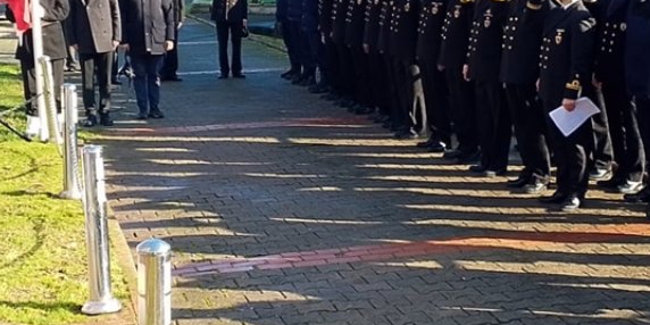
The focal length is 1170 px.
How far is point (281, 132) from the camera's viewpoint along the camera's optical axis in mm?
13493

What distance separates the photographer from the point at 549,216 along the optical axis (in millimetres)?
9144

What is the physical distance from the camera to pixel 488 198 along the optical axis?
9840 millimetres

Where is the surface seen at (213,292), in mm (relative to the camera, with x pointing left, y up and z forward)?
(697, -809, 7339)

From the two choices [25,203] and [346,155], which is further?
[346,155]

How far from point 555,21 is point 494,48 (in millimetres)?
1094

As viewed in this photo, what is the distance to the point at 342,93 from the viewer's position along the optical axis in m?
16.0

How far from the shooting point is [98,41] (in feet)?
43.9

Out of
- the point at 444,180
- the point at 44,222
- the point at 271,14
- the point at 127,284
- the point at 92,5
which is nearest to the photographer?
the point at 127,284

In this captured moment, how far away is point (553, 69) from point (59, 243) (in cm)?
403

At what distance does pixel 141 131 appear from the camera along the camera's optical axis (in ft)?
44.9

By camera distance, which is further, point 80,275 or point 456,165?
point 456,165

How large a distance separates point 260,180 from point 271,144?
6.29 feet

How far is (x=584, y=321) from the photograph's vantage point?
6656 millimetres

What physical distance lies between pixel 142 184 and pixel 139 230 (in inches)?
67.2

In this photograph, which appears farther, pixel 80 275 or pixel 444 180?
pixel 444 180

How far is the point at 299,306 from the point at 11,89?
432 inches

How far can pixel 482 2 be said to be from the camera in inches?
414

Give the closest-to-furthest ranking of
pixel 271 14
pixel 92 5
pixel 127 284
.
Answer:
1. pixel 127 284
2. pixel 92 5
3. pixel 271 14

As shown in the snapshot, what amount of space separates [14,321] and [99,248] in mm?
585

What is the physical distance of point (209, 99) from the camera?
16.3 metres

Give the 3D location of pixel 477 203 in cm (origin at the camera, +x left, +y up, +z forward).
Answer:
(-125, -34, 964)

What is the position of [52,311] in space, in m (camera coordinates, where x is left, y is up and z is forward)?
(1.49, -0.82, 6.48)
